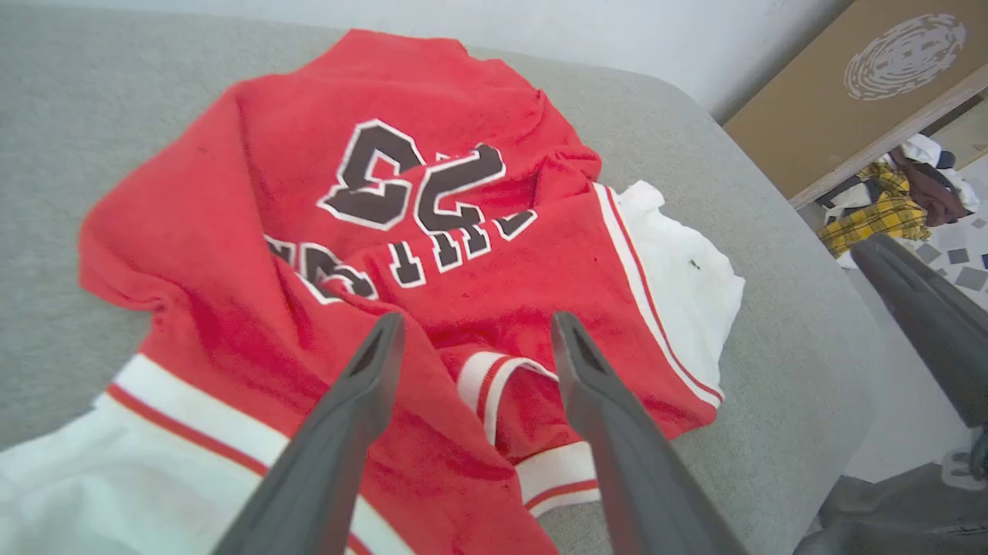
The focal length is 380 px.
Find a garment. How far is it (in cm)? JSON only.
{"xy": [375, 187], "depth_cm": 18.5}
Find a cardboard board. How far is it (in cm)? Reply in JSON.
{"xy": [890, 68], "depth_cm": 65.1}
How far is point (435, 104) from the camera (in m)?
0.223
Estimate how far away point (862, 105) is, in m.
0.697
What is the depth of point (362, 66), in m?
0.228
